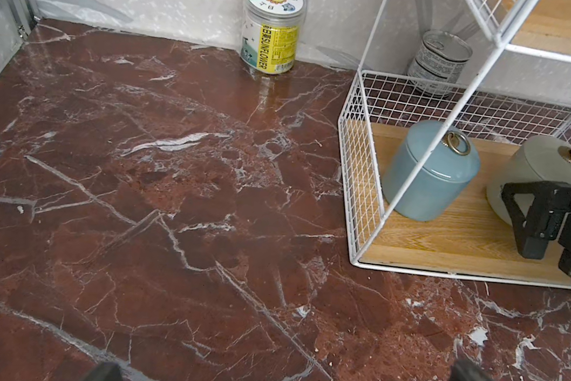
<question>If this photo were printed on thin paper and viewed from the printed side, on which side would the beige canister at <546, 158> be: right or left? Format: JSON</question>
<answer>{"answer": "right"}</answer>
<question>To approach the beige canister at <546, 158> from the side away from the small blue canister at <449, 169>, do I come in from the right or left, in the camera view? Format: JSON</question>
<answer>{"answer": "right"}</answer>
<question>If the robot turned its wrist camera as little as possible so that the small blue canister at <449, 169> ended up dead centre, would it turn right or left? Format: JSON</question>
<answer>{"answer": "right"}</answer>
